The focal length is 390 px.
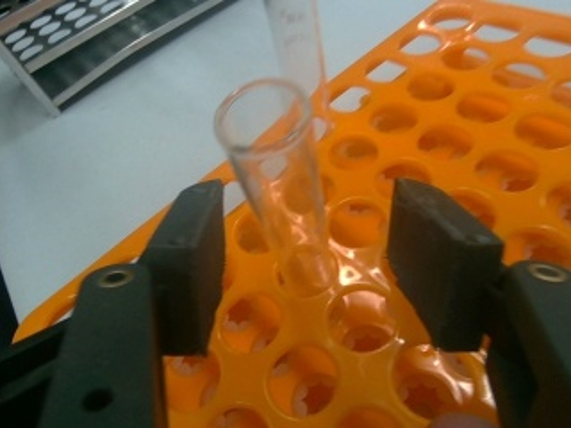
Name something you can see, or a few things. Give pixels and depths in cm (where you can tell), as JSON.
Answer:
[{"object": "clear uncapped test tube", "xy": [273, 161]}, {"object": "orange rack", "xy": [527, 134], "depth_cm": 13.4}]

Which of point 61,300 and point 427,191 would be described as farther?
point 61,300

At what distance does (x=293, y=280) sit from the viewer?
0.371ft

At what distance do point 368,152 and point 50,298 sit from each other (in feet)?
0.407

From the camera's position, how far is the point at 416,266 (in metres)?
0.084

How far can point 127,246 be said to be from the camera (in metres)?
0.139

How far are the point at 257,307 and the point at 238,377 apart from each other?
0.021 meters

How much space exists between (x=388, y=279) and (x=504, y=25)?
0.434ft

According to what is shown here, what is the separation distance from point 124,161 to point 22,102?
16.1 centimetres

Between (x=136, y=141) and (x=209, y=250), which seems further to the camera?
(x=136, y=141)

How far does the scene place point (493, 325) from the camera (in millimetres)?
70

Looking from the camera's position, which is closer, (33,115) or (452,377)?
(452,377)

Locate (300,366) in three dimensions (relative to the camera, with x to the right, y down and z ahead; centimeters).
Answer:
(0.4, 4.2, 10.7)

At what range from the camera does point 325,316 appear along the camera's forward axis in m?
0.110

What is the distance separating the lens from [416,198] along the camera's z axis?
0.085m

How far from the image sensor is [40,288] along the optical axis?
204mm

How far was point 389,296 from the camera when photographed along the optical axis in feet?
0.360

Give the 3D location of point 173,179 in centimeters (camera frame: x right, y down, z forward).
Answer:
(-6.6, -2.1, 23.0)
